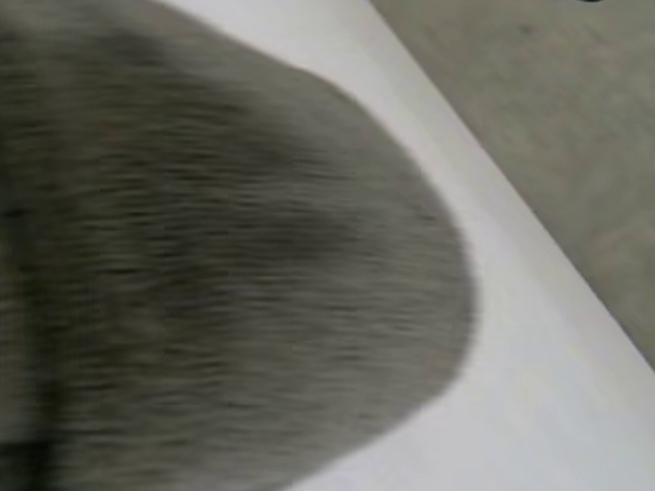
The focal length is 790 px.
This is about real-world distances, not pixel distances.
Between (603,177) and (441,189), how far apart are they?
253 mm

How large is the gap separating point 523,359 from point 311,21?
304 millimetres

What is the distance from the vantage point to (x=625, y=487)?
462 mm

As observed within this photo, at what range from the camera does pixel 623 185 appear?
2.463 ft

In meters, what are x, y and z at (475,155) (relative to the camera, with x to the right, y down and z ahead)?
(0.135, -0.084, 0.756)

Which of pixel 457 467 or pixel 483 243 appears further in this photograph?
pixel 483 243

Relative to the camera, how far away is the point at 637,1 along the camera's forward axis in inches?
29.50

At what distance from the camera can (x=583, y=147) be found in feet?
2.525

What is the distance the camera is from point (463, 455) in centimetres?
33.7

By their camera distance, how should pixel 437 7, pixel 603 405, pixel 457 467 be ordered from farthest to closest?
pixel 437 7 > pixel 603 405 > pixel 457 467

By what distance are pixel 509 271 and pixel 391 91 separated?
0.185 m

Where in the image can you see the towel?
[151, 285]

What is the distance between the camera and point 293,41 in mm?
538

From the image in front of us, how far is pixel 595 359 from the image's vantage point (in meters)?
0.596

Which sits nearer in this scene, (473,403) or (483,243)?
(473,403)

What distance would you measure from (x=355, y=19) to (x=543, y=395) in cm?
42.9

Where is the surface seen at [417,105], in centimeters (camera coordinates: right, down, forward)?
(7.7, -12.3, 70.8)

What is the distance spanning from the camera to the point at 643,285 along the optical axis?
740mm
